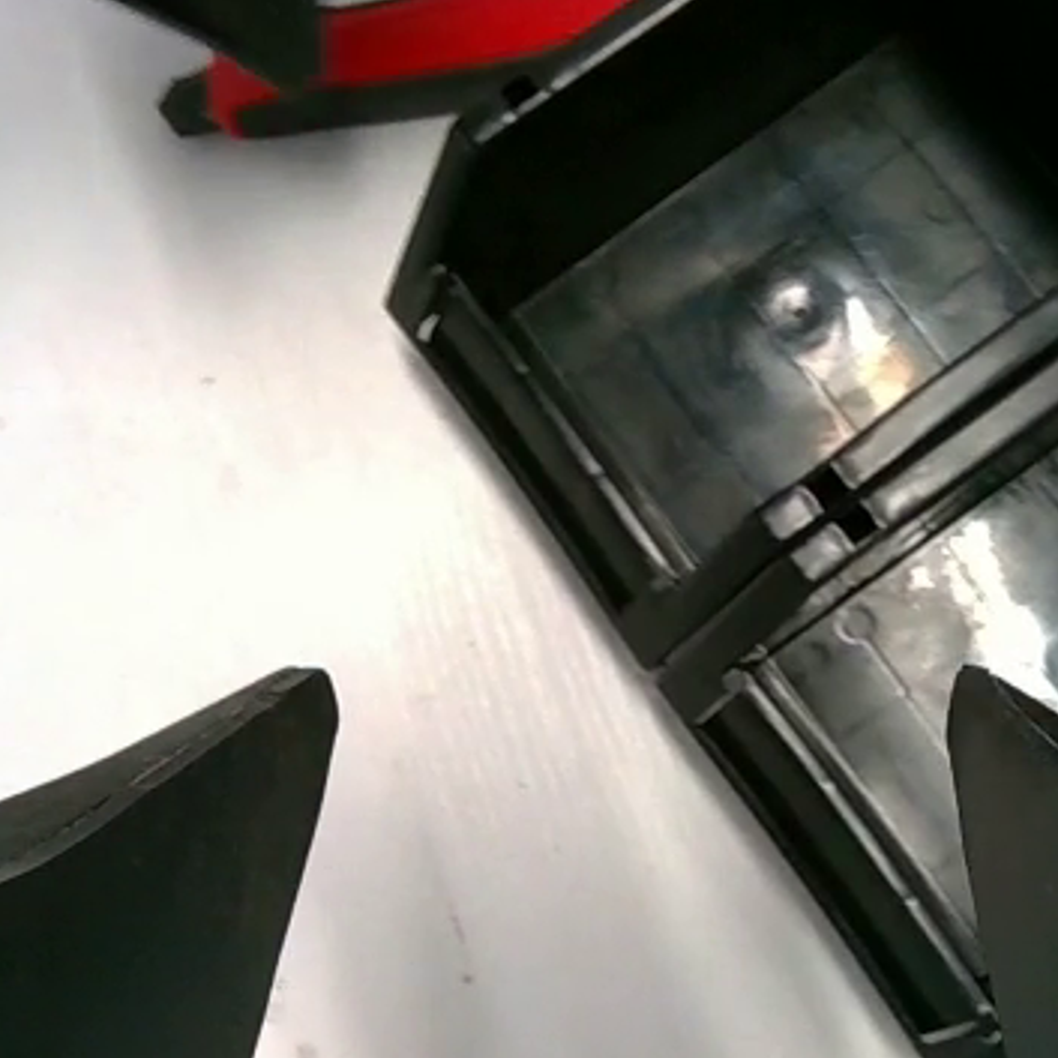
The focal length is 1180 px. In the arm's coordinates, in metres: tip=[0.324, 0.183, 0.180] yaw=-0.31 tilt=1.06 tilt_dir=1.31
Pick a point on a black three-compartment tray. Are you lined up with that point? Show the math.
Black three-compartment tray: pixel (897, 301)
Spot straight below the gripper: (702, 739)
Offset right in the picture ≈ 0.050 m
Offset up in the picture ≈ 0.121 m
Picture right, in the arm's axes = (cos(yaw), sin(yaw)) = (cos(-0.31), sin(-0.31)) = (0.952, -0.305)
Picture up, in the arm's axes = (-sin(yaw), cos(yaw)) = (0.305, 0.952)
Move = offset right × picture right + offset up × picture up = 0.050 × (0.952, -0.305) + 0.121 × (0.305, 0.952) = (0.085, 0.100) m
Target = tip + move = (0.324, 0.183) + (0.085, 0.100) = (0.409, 0.283) m
Distance to move = √(0.085² + 0.100²) = 0.131 m
Lined up (within 0.02 m)? 0.131 ≥ 0.02, so no
